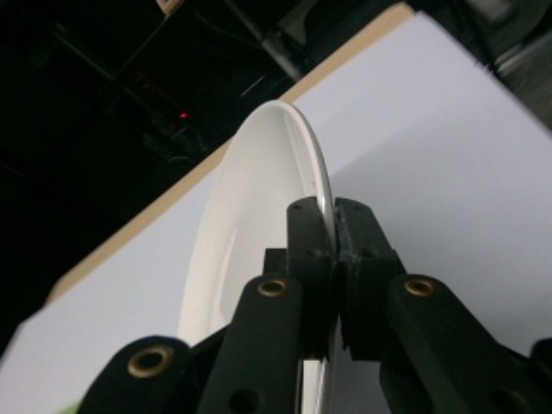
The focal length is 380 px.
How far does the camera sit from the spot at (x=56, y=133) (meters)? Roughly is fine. 1.65 m
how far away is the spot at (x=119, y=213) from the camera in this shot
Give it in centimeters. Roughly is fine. 188 cm
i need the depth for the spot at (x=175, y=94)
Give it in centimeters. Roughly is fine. 184 cm
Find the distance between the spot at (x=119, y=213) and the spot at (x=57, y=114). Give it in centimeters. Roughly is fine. 52 cm
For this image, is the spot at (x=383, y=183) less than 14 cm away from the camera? no
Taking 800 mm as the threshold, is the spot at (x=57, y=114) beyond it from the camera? yes
